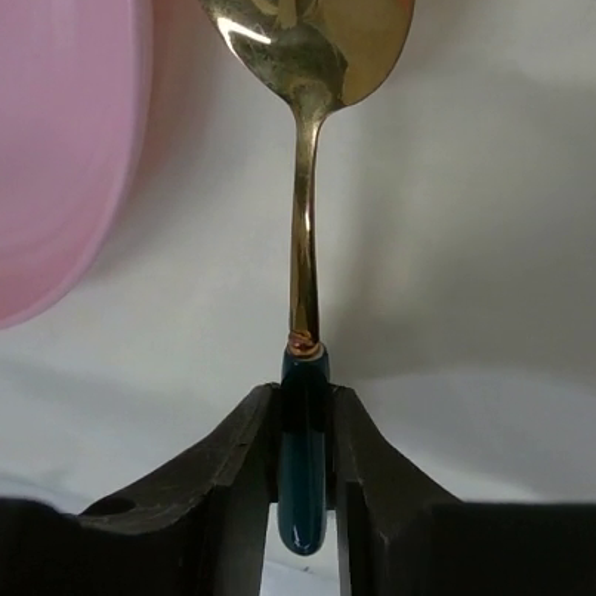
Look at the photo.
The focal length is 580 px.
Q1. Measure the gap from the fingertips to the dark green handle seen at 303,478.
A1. about 2.3cm

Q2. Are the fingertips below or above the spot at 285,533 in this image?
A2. above

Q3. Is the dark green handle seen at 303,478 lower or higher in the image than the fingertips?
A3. lower

